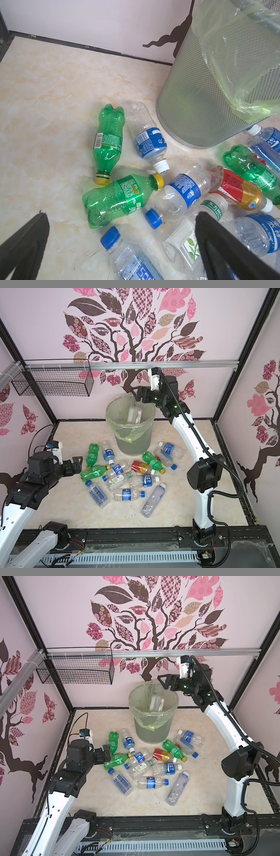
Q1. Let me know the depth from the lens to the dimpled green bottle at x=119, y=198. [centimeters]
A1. approx. 27.3 cm

